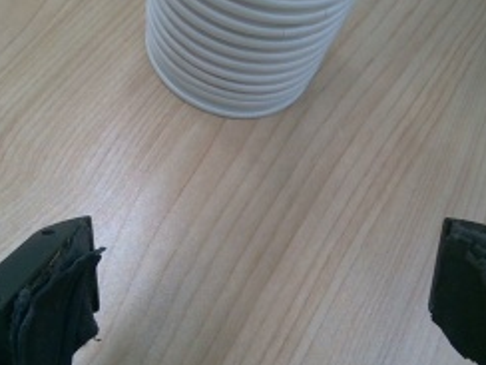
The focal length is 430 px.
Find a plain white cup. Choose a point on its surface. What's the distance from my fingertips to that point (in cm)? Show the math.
Where the fingertips would meet: at (259, 243), depth ≈ 11.2 cm
Plain white cup: at (238, 46), depth ≈ 13.8 cm
Ahead = object depth - fingertip depth = 13.8 - 11.2 = 2.6 cm
Right of the fingertips ≈ -0.4 cm
Down from the fingertips ≈ -6.2 cm
Total distance = sqrt(ahead^2 + right^2 + down^2) = sqrt(2.6^2 + (-0.4)^2 + (-6.2)^2) = 6.7 cm
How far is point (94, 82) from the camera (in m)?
0.17
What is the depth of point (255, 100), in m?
0.16
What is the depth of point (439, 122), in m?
0.19
